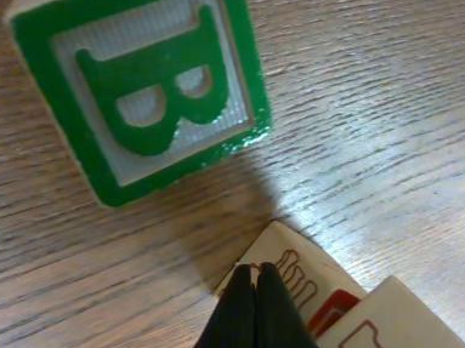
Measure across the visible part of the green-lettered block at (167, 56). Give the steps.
Physical size ≈ 2.9 cm
Edge pixels: (50, 108), (249, 21)
Size in pixels = √((249 − 50)² + (108 − 21)²) = 217 px
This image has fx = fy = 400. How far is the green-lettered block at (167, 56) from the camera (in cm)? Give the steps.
Depth = focal length × physical size / size in pixels = 400 × 2.9 / 217 = 5.3 cm
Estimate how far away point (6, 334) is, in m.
0.091
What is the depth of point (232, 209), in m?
0.107
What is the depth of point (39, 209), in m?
0.083
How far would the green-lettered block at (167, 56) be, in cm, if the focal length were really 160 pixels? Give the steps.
Depth = focal length × physical size / size in pixels = 160 × 2.9 / 217 = 2.1 cm
